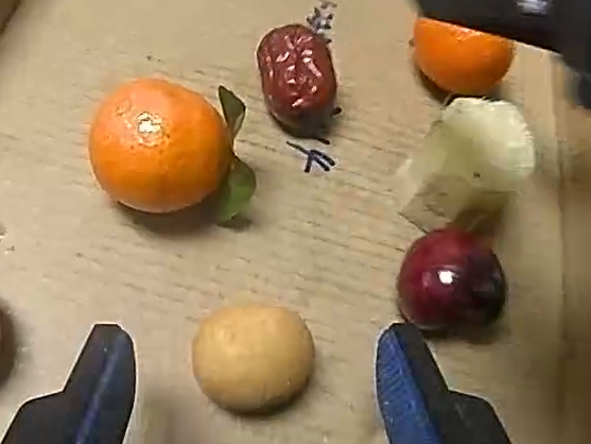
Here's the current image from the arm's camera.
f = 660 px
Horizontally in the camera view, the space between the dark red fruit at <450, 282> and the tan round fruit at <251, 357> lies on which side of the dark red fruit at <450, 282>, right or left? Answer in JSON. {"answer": "left"}
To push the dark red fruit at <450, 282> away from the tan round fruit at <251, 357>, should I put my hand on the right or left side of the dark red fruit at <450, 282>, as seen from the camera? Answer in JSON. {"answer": "left"}
